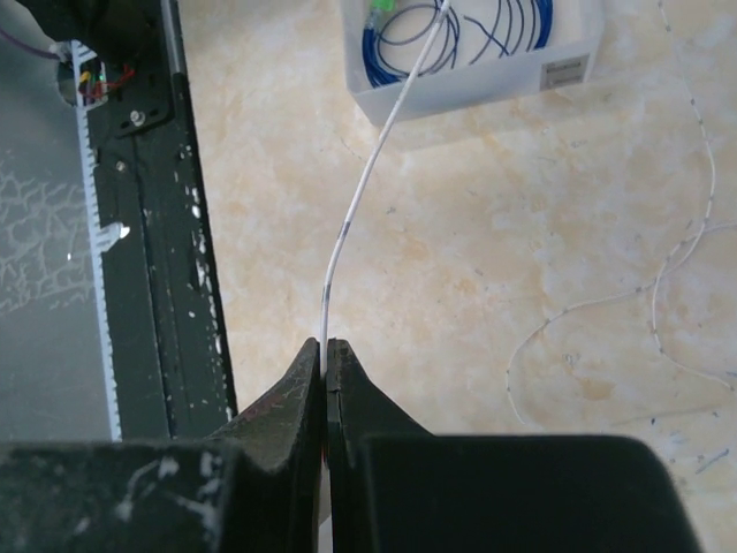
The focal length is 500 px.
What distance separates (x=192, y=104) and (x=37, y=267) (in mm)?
236

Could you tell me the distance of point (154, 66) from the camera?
0.480 m

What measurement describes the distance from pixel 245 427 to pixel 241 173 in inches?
15.66

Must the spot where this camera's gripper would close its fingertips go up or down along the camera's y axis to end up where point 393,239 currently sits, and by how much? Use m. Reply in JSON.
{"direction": "up", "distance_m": 0.051}

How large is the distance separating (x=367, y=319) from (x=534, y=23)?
259mm

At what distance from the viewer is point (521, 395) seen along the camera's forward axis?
359 mm

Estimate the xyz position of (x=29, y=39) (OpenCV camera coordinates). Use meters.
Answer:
(-0.383, -0.268, 0.539)

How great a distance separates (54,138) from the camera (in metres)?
0.513

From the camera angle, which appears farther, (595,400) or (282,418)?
(595,400)

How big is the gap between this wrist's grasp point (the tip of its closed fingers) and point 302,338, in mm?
268

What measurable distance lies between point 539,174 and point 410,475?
373mm

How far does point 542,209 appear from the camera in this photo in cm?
37.0

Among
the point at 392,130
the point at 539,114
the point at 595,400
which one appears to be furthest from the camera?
the point at 392,130

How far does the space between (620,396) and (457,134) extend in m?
0.223

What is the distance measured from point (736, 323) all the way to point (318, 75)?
0.365 meters

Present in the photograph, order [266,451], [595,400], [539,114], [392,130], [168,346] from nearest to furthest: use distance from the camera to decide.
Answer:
[266,451] < [595,400] < [539,114] < [392,130] < [168,346]

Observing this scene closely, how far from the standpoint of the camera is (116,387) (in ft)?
1.479

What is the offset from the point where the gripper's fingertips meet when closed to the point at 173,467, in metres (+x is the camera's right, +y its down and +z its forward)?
(-0.001, -0.009, -0.117)

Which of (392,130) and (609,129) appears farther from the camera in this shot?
(392,130)

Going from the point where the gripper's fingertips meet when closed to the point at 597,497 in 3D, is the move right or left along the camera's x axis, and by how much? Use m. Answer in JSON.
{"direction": "right", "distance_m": 0.026}

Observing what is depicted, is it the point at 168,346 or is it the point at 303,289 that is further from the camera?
the point at 168,346

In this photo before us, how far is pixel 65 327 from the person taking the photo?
47.8cm

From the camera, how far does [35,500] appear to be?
30 millimetres

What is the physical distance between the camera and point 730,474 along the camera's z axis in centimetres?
31.9

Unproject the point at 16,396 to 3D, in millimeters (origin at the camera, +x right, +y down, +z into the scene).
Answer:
(-360, 123, 485)

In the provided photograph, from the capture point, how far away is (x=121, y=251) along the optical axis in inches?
18.45

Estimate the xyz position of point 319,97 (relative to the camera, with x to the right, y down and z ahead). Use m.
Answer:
(-0.043, -0.157, 0.435)
